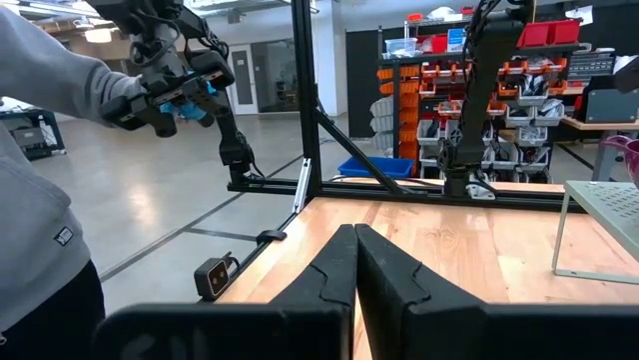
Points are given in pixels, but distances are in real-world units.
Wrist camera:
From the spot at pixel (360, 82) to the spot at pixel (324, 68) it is 103 centimetres.
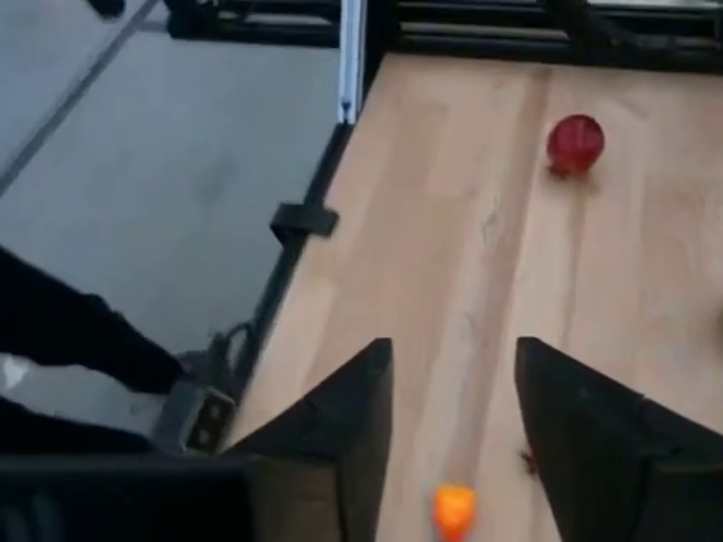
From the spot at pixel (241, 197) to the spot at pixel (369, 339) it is 126 centimetres.
